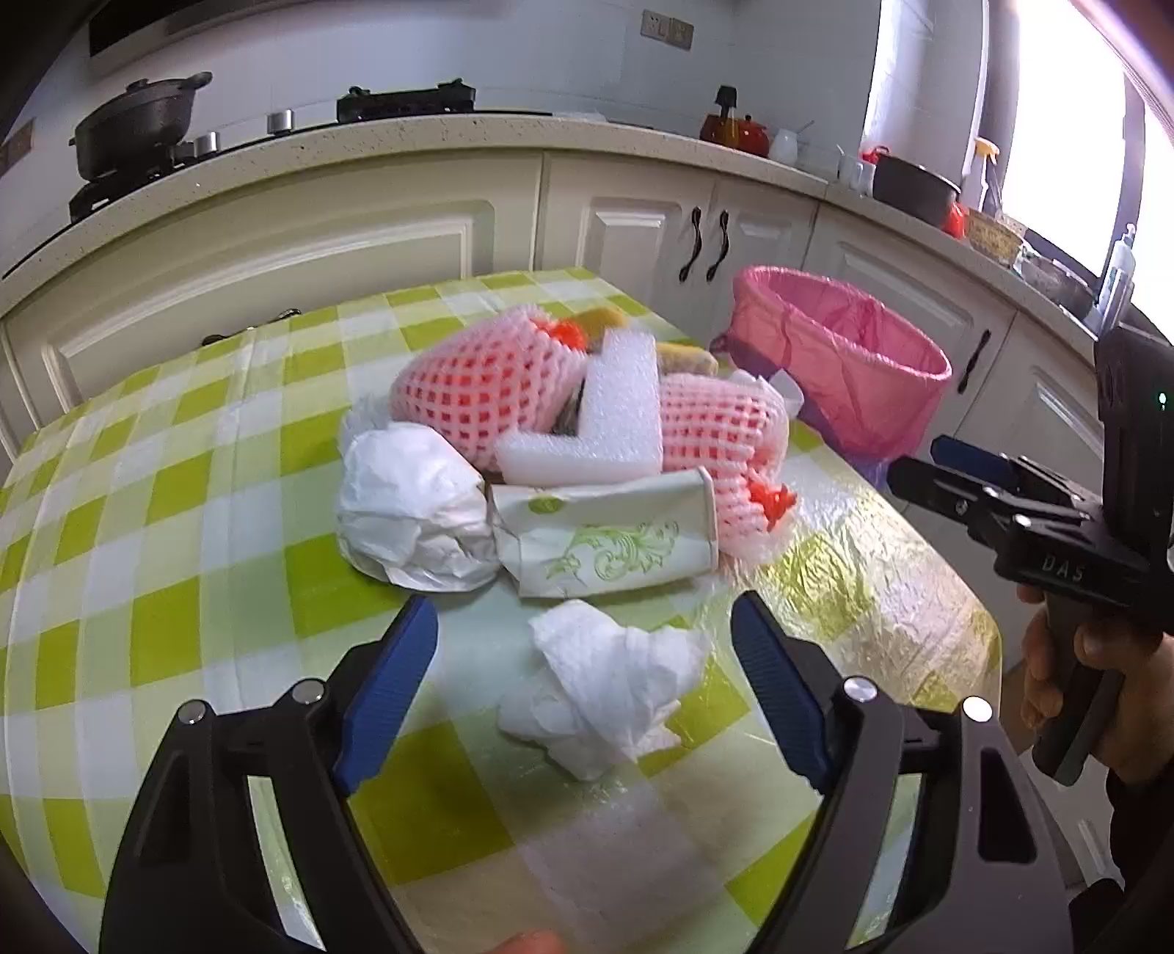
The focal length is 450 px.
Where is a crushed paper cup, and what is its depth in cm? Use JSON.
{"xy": [609, 534], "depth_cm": 19.1}
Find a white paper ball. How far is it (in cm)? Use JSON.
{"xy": [412, 507], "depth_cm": 14.9}
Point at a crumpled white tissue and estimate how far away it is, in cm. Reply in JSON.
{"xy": [602, 682], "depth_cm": 13.0}
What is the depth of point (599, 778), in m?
0.147
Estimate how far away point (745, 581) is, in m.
0.221
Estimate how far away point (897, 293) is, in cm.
62.8
